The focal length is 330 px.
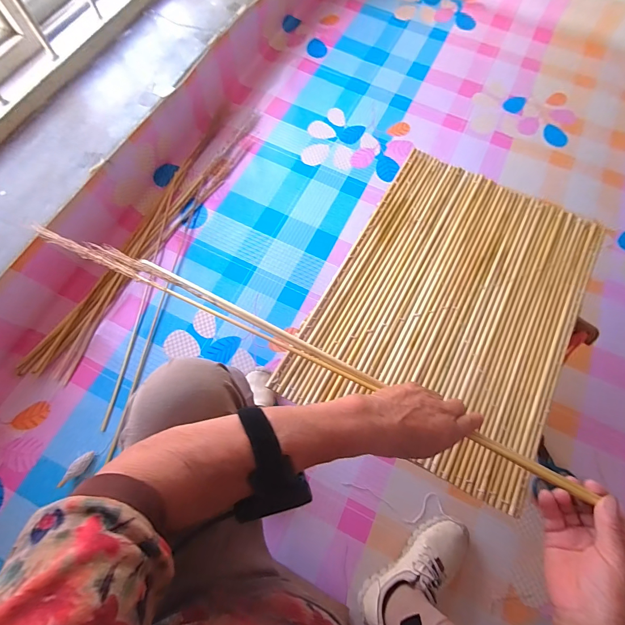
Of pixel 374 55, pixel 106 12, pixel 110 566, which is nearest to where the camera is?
pixel 110 566

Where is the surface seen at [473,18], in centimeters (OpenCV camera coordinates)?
(52.4, -95.9, 106.3)

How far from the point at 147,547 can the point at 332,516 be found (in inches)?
20.37

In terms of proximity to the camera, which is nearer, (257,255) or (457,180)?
(457,180)

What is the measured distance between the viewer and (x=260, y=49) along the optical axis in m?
0.985

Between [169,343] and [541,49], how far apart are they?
1.427 m

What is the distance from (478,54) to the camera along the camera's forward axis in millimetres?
1031

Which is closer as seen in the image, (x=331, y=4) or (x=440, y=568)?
(x=440, y=568)

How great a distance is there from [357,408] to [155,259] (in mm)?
688

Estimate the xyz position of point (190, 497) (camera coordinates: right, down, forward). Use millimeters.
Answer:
(-89, 135, 238)

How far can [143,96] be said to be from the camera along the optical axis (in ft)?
2.505

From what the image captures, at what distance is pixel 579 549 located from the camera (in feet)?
1.017

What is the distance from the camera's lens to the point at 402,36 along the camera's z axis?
3.417ft

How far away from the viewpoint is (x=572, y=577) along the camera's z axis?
295 millimetres

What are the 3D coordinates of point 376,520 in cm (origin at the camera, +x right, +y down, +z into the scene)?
(12.2, 40.0, 62.5)

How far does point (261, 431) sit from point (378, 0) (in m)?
1.440

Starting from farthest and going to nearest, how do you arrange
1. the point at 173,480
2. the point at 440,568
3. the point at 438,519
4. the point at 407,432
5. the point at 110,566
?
the point at 438,519 > the point at 440,568 > the point at 407,432 > the point at 173,480 > the point at 110,566

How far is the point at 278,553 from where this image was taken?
606 mm

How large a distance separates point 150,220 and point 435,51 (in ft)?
3.329

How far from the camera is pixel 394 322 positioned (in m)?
0.485

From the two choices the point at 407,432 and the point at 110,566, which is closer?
the point at 110,566

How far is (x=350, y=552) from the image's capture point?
1.987 feet

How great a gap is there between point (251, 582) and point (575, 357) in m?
0.773
